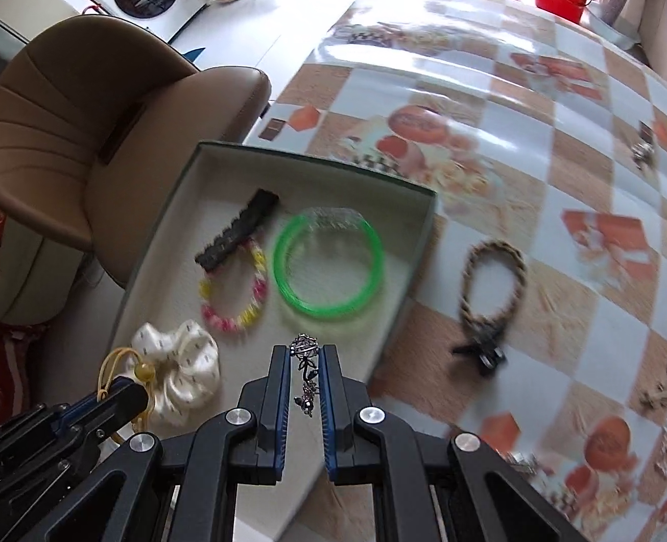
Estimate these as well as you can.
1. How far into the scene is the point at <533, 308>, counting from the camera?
184 mm
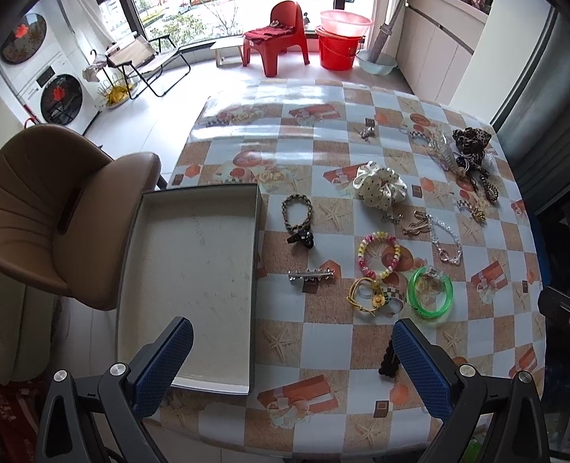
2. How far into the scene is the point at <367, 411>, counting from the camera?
236 mm
